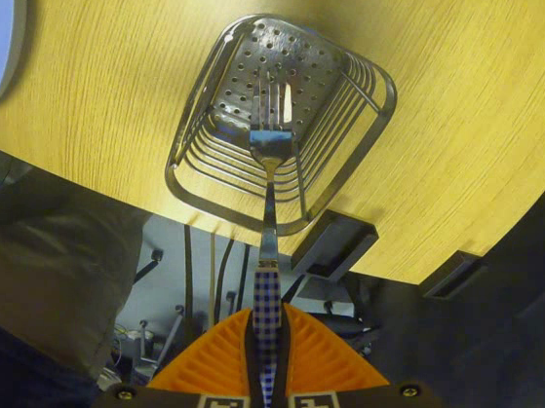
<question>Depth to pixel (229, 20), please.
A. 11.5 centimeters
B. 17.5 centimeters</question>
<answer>B.</answer>
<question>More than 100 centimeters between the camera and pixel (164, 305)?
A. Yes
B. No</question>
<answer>A.</answer>
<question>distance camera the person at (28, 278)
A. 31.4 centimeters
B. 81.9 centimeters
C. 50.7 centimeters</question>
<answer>A.</answer>
